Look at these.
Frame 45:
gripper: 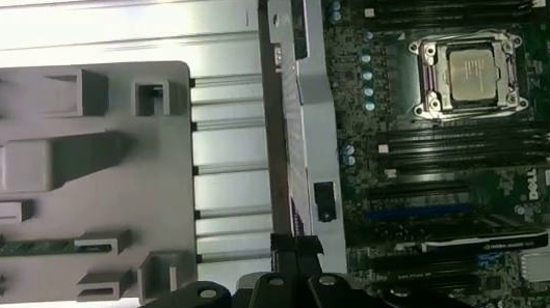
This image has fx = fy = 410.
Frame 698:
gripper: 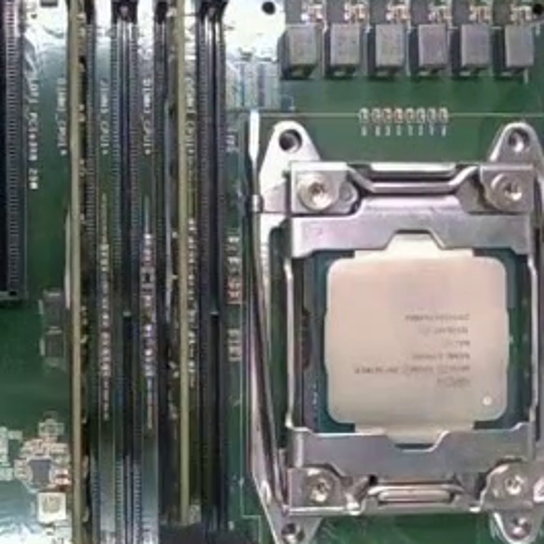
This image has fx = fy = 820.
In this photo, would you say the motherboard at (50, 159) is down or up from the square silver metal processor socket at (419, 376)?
up
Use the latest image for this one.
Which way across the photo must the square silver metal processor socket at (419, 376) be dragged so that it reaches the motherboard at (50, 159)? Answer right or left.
left
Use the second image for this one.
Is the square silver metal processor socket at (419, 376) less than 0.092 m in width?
yes
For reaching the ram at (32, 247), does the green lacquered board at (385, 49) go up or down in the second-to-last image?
down
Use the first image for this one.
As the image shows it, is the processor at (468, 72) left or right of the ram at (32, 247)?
right
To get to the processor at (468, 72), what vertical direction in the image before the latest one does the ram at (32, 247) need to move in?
up
